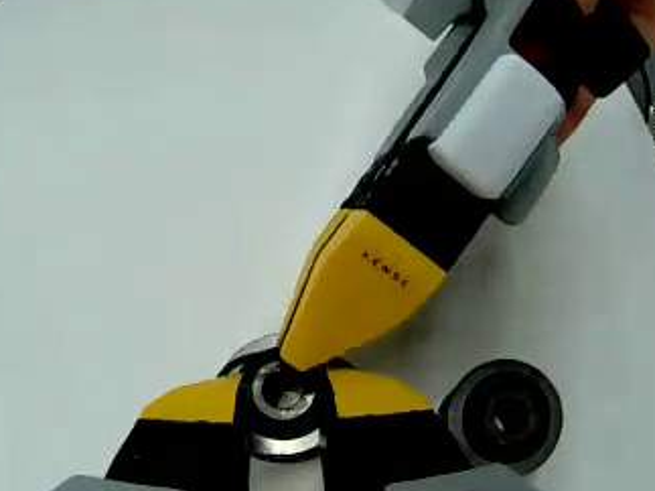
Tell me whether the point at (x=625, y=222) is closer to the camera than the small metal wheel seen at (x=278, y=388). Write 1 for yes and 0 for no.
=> 0
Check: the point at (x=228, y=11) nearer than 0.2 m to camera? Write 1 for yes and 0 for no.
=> 0
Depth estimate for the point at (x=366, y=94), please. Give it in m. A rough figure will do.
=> That's 0.25 m.
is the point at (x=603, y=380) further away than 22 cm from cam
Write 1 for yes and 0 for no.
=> 0
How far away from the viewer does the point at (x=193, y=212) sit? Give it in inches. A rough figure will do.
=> Maybe 8 in.
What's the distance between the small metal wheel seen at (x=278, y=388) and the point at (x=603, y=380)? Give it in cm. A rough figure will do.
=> Close to 13 cm.
